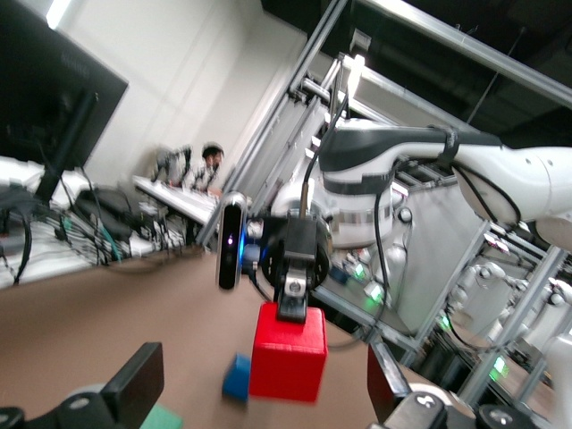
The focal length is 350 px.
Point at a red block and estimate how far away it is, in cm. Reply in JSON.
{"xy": [290, 350], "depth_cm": 26.9}
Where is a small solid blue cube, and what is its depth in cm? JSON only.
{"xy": [235, 386], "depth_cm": 61.3}
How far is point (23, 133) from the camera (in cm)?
81.4
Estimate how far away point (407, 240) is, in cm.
251.8
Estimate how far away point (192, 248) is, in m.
1.35
